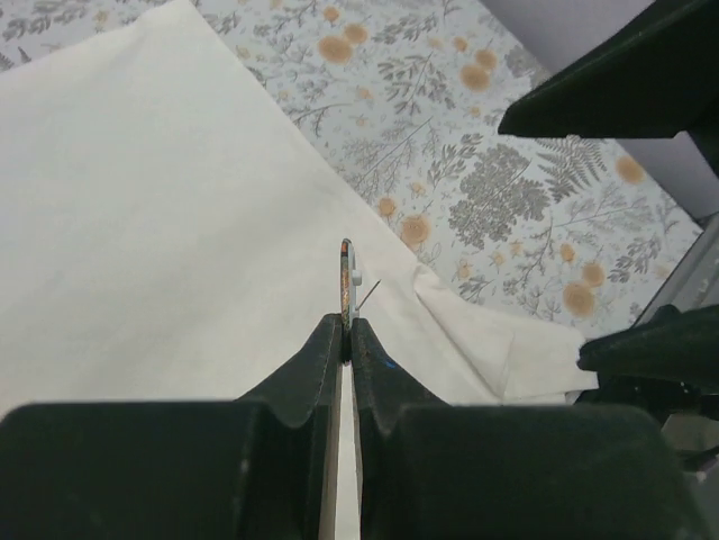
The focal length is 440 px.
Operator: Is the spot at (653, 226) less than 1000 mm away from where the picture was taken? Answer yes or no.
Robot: yes
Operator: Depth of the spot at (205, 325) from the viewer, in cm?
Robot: 38.4
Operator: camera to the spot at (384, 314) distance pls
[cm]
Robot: 42.8
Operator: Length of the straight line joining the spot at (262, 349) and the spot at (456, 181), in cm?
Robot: 28.5
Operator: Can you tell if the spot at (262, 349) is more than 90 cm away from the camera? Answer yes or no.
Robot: no
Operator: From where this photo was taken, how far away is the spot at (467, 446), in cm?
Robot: 3.2
